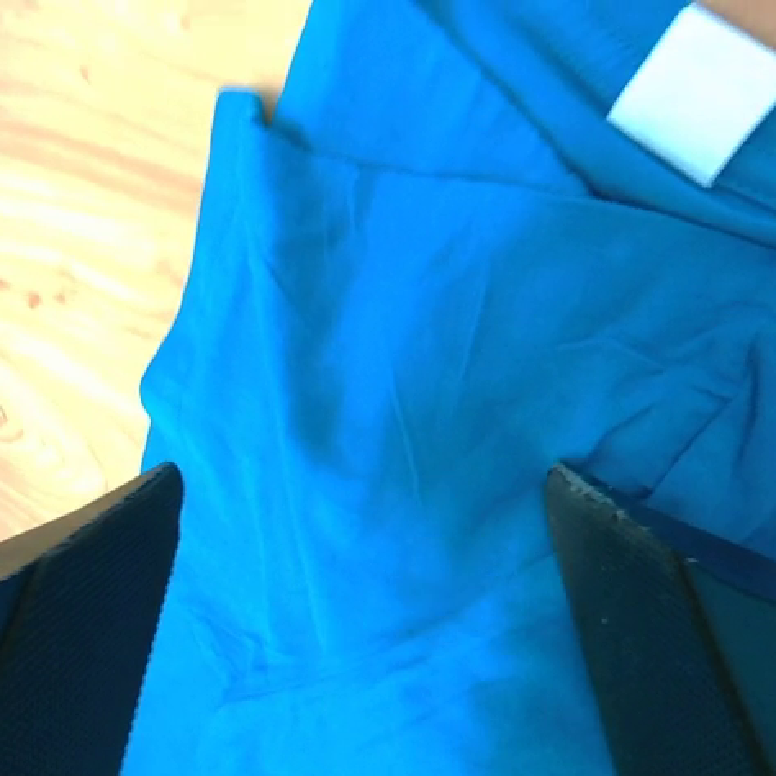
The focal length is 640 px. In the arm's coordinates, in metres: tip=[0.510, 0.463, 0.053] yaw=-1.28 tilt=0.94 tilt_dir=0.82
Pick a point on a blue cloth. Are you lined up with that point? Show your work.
Blue cloth: at (454, 293)
Where the gripper would land if it went straight down: (419, 458)
Error right in the image ≈ 0.011 m
Error up in the image ≈ 0.044 m
Image right, in the arm's axes = (cos(yaw), sin(yaw)) = (cos(-1.28), sin(-1.28)) = (0.287, -0.958)
Image up, in the arm's axes = (-sin(yaw), cos(yaw)) = (0.958, 0.287)
Move = error right * image right + error up * image up = 0.011 * (0.287, -0.958) + 0.044 * (0.958, 0.287) = (0.045, 0.002) m
Target = tip + move = (0.510, 0.463) + (0.045, 0.002) = (0.555, 0.465) m
Distance to move = sqrt(0.045^2 + 0.002^2) = 0.045 m
Lined up (within 0.02 m)? 0.045 >= 0.02, so no
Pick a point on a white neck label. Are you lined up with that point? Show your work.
White neck label: at (709, 82)
Where the gripper would land if it went straight down: (419, 458)
Error right in the image ≈ 0.066 m
Error up in the image ≈ 0.082 m
Image right, in the arm's axes = (cos(yaw), sin(yaw)) = (cos(-1.28), sin(-1.28)) = (0.287, -0.958)
Image up, in the arm's axes = (-sin(yaw), cos(yaw)) = (0.958, 0.287)
Move = error right * image right + error up * image up = 0.066 * (0.287, -0.958) + 0.082 * (0.958, 0.287) = (0.097, -0.040) m
Target = tip + move = (0.510, 0.463) + (0.097, -0.040) = (0.607, 0.423) m
Distance to move = sqrt(0.097^2 + (-0.040)^2) = 0.105 m
Lined up (within 0.02 m)? 0.105 >= 0.02, so no
